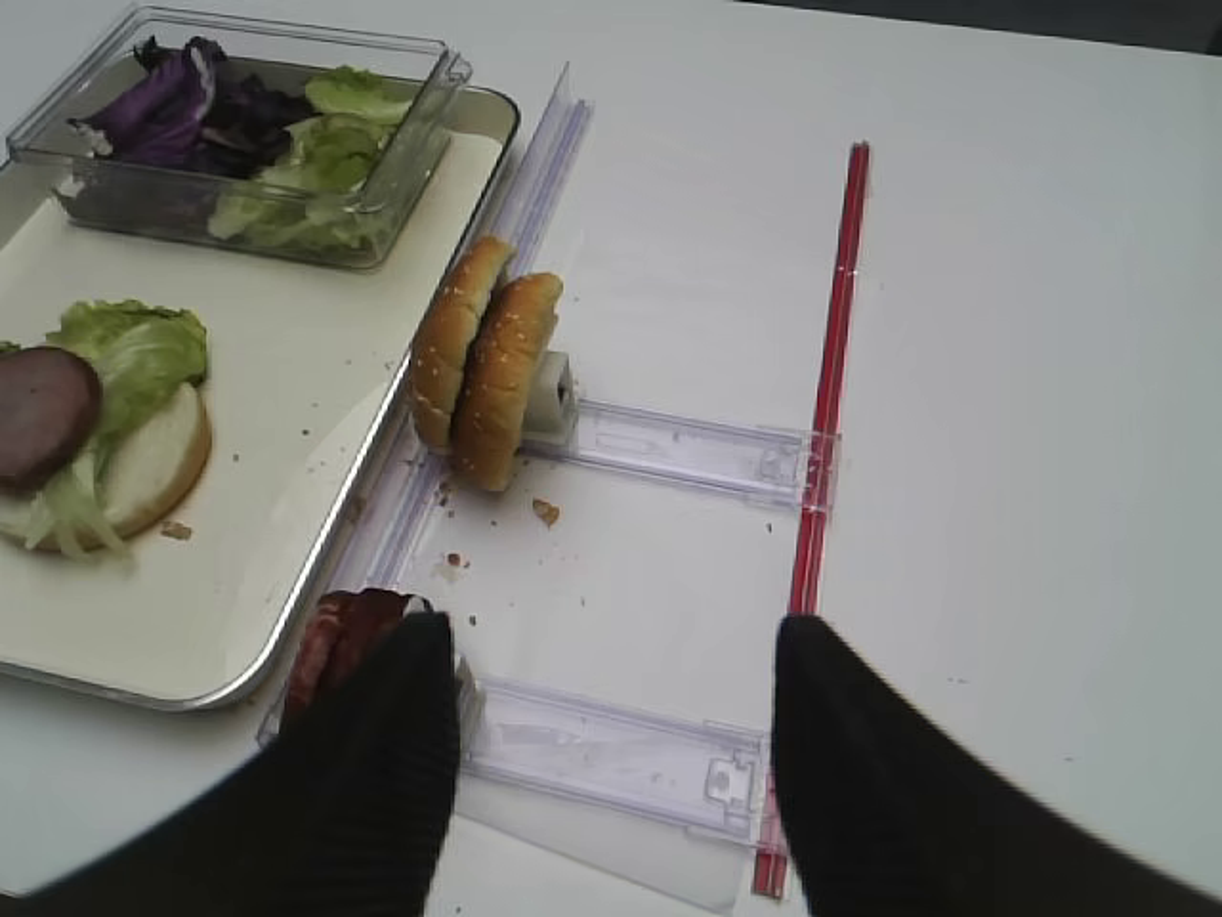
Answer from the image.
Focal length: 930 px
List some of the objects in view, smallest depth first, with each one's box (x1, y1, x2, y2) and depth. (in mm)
1. burger patty: [284, 588, 432, 722], 298 mm
2. red strip: [752, 143, 871, 900], 309 mm
3. clear plastic tray: [464, 678, 768, 844], 325 mm
4. round burger bun: [407, 237, 516, 451], 336 mm
5. round burger bun: [451, 273, 563, 491], 346 mm
6. burger patty: [0, 346, 101, 491], 373 mm
7. round burger bun: [78, 382, 212, 550], 384 mm
8. green lettuce: [15, 300, 208, 560], 395 mm
9. clear plastic tray: [523, 399, 834, 508], 402 mm
10. metal tray: [0, 88, 519, 711], 420 mm
11. clear plastic container: [8, 6, 472, 269], 470 mm
12. green lettuce: [208, 115, 390, 250], 481 mm
13. purple cabbage: [73, 38, 315, 178], 497 mm
14. green lettuce: [304, 67, 411, 126], 519 mm

